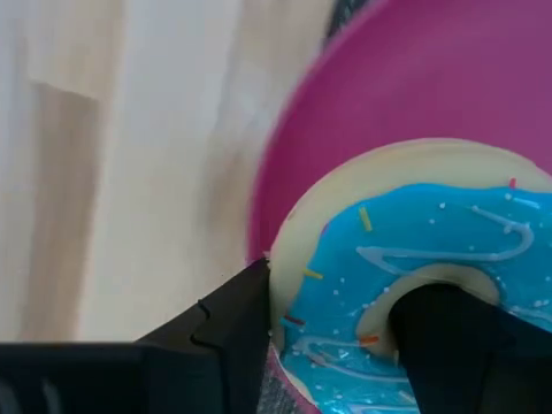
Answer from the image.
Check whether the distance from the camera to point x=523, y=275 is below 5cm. no
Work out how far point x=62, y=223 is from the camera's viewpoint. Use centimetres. ~16.3cm
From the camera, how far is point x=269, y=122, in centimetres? ~13.8cm
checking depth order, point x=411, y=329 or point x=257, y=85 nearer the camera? point x=411, y=329
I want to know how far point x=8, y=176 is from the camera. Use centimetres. ~16.2cm
